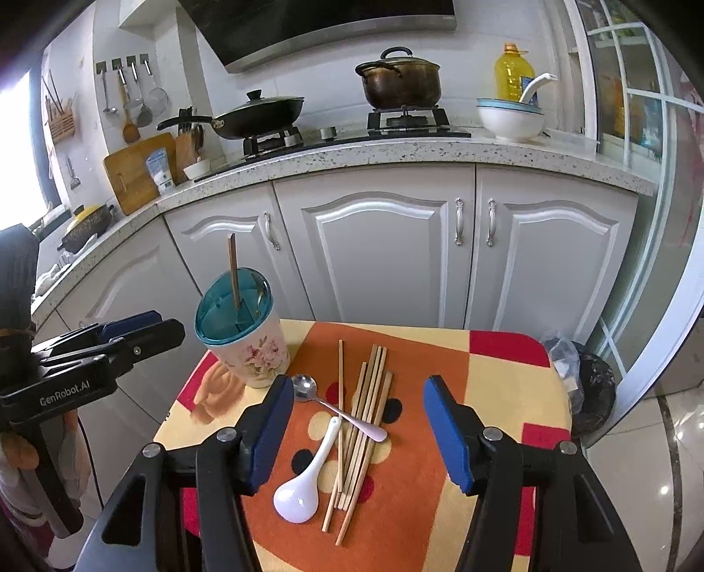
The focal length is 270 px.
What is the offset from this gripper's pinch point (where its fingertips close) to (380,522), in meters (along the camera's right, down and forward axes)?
(0.026, 0.184, 0.092)

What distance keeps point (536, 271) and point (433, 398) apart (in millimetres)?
609

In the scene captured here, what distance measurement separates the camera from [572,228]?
44.0cm

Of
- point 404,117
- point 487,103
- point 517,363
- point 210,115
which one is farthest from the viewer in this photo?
point 210,115

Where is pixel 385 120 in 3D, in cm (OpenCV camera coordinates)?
(9.3, -57.8, 66.7)

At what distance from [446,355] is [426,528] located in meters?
0.238

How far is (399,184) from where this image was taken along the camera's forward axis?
1.642ft

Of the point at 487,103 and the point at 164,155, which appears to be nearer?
the point at 487,103

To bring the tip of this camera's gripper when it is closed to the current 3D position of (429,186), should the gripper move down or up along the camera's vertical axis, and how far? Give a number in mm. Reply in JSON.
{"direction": "up", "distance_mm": 289}

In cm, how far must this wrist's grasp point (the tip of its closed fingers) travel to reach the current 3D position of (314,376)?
27.1

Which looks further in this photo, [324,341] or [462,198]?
[462,198]

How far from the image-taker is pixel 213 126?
23.92 inches

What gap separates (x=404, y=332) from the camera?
421 millimetres

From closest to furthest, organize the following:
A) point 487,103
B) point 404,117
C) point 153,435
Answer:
1. point 487,103
2. point 404,117
3. point 153,435

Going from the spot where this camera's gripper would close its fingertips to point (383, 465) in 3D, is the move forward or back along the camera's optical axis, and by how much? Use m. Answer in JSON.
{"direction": "forward", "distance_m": 0.144}

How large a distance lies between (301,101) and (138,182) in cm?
71.0

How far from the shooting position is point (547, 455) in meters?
0.063

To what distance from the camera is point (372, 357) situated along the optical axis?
38.9cm

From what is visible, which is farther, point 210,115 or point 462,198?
point 210,115

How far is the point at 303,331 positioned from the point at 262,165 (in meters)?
0.373

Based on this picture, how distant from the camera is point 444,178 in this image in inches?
18.44

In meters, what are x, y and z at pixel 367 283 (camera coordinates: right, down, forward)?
(0.033, -0.074, 0.698)

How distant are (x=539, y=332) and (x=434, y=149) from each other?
0.585 metres

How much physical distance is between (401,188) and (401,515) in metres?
0.547

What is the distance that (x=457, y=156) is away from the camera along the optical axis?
0.411 meters

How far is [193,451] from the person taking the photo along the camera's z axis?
0.225 ft

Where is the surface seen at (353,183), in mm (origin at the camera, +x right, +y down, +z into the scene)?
(-1, -268, 522)
